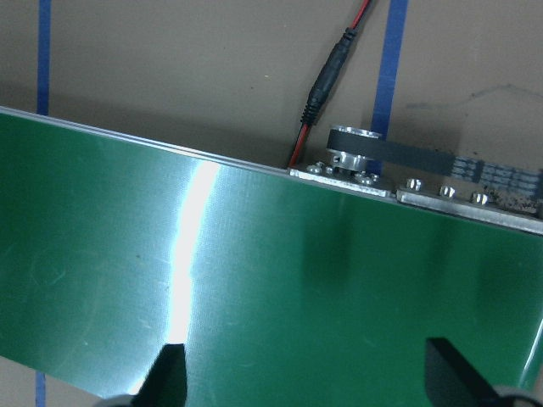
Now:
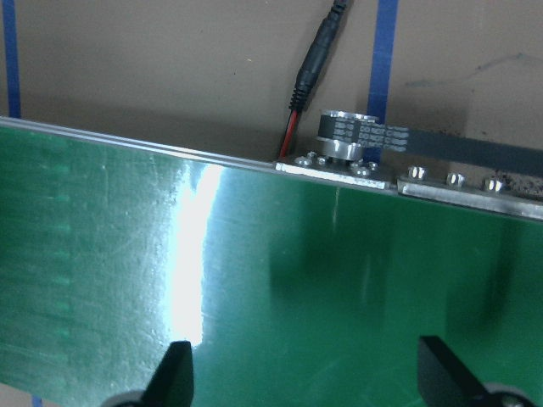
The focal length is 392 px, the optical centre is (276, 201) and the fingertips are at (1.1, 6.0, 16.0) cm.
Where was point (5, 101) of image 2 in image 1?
[34, 99]
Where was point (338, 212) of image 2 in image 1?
[342, 215]
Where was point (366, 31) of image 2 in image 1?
[374, 57]
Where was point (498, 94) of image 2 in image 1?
[489, 119]
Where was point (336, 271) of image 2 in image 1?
[337, 269]
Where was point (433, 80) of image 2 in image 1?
[431, 104]
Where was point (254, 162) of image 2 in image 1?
[270, 168]
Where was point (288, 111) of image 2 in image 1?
[299, 124]
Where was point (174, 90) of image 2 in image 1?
[195, 99]
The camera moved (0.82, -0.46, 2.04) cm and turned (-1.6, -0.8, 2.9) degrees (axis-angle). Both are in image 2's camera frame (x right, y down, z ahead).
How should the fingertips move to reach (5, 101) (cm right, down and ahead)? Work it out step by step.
Match in image 1: (34, 99)
Lens distortion: small
With the camera's turn undone = (34, 99) rotated by (1.6, 0.8, -2.9) degrees = (35, 100)
Shift in x = 35 - 5 = 30 px
Pixels from centre = 35 - 276 = -241 px
Depth = (focal length * move right - pixels from centre * move ahead) / shift = (392 * 0.82 - (-241) * 2.04) / 30 = (321.44 - (-491.64)) / 30 = 813.08 / 30 = 27.1 cm
Right of the camera ≈ -18.9 cm
Down from the camera ≈ -6.9 cm
Offset = (right, down, depth) - fingertips = (-18.9, -6.9, 27.1) - (1.1, 6.0, 16.0) = (-20.0, -12.9, 11.1) cm
Would the fingertips close on that exact spot? no
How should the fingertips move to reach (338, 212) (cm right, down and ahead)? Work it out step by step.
Match in image 1: (342, 215)
Lens distortion: small
With the camera's turn undone = (342, 215) rotated by (1.6, 0.8, -2.9) degrees = (348, 201)
Shift in y = 201 - 212 = -11 px
Pixels from centre = 201 - 201 = 0 px
Depth = (focal length * move down - pixels from centre * move ahead) / shift = (392 * (-0.46) - 0 * 2.04) / (-11) = (-180.32 - 0) / (-11) = -180.32 / (-11) = 16.4 cm
Right of the camera = (x - centre x) * depth / focal length = (338 - 276) * 16.4 / 392 = 2.6 cm
Down from the camera = (y - centre y) * depth / focal length = (212 - 201) * 16.4 / 392 = 0.5 cm
Offset = (right, down, depth) - fingertips = (2.6, 0.5, 16.4) - (1.1, 6.0, 16.0) = (1.5, -5.5, 0.4) cm
Would the fingertips close on that exact spot? no
